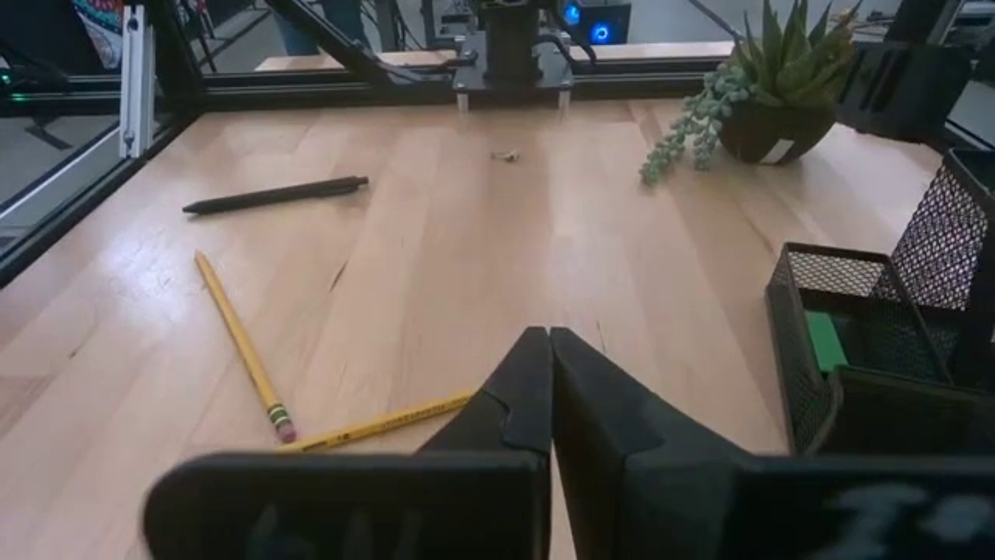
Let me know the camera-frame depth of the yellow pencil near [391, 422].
About 24.4 cm.

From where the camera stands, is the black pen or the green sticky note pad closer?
The green sticky note pad.

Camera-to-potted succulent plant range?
About 37.0 cm.

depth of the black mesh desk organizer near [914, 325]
About 25.5 cm.

